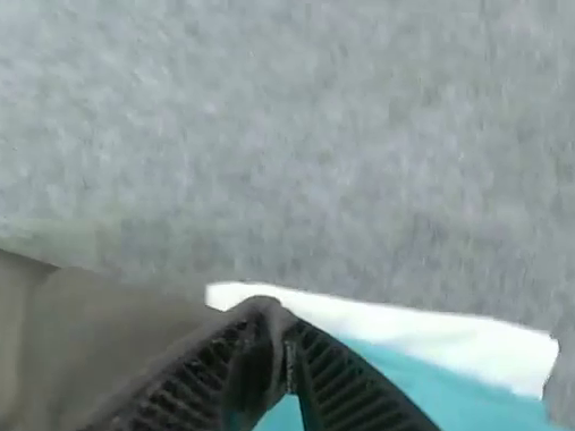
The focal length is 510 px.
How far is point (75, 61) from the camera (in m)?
0.255
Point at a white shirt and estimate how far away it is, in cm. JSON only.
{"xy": [426, 328], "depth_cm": 25.6}
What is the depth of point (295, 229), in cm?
26.7
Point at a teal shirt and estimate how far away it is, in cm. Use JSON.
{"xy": [459, 424], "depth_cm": 23.0}
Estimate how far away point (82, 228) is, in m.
0.246
